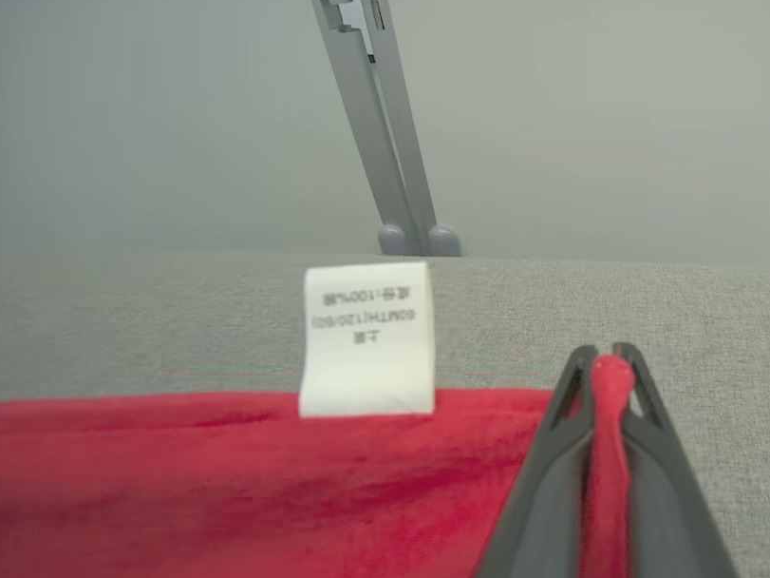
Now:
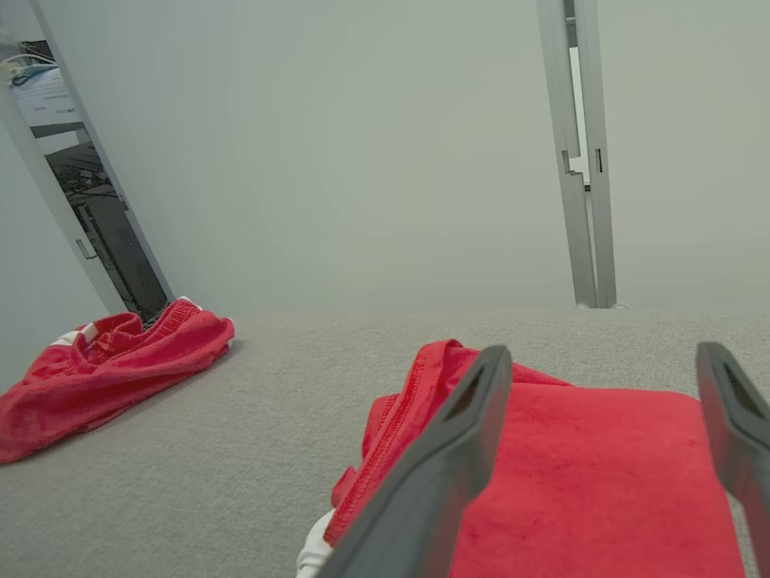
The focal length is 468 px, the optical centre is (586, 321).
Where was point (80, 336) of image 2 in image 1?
out of view
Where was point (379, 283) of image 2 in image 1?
[107, 190]
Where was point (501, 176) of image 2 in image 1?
[238, 31]
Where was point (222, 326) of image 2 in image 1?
out of view
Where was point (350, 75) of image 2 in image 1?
out of view
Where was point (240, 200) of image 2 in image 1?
out of view
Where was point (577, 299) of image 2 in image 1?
[384, 218]
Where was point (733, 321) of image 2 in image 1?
[501, 299]
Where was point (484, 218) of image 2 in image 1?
[228, 97]
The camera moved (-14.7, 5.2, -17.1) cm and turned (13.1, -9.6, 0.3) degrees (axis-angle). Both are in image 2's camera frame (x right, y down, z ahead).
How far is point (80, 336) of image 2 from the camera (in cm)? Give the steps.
Same point in image 1: out of view, so can't triangulate
Estimated depth ≈ 44.3 cm
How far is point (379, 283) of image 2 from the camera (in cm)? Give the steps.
Same point in image 1: (107, 190)
Lens distortion: too large to triangulate
Estimated depth ≈ 92.1 cm
